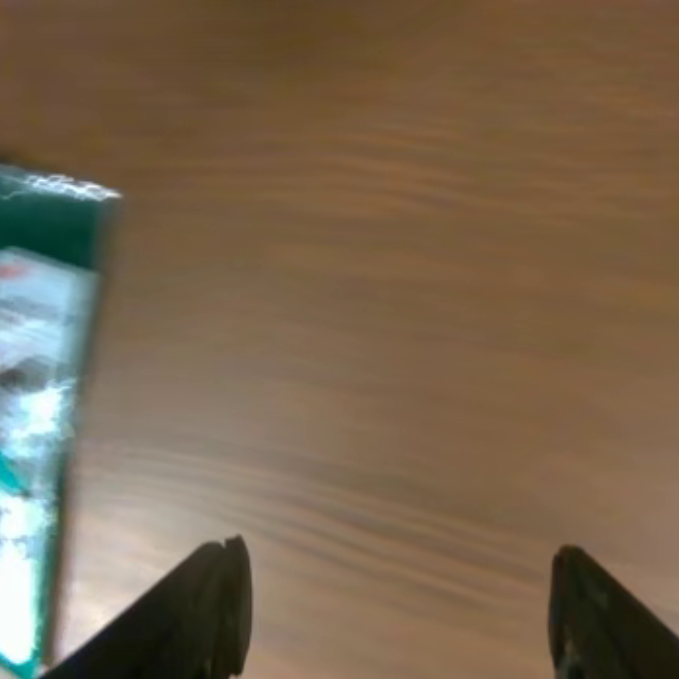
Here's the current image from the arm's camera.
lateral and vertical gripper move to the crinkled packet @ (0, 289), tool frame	9 inches left / 2 inches down
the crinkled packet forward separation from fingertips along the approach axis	11 inches
